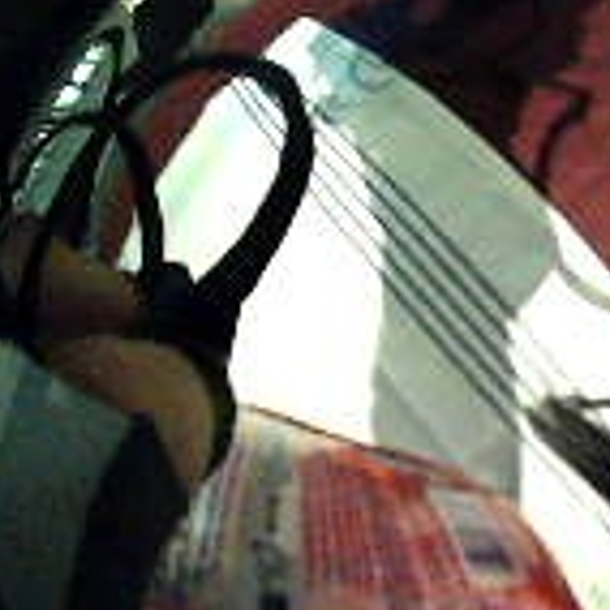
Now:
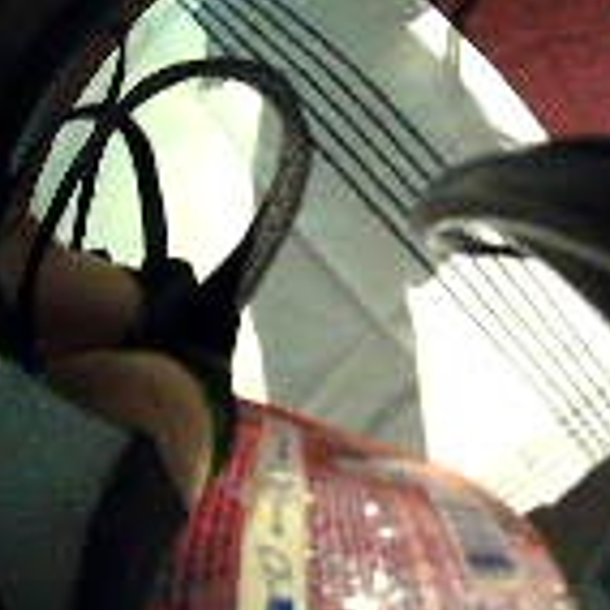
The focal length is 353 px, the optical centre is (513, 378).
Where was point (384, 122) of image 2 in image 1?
[457, 274]
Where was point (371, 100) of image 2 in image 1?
[441, 250]
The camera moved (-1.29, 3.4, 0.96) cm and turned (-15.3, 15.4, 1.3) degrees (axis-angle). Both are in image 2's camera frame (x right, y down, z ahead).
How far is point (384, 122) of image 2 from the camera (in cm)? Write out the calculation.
Same point in image 1: (457, 274)
Lens distortion: too large to triangulate
Depth ≈ 15.9 cm
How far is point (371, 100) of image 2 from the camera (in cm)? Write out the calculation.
Same point in image 1: (441, 250)
Lens distortion: too large to triangulate
Depth ≈ 15.1 cm
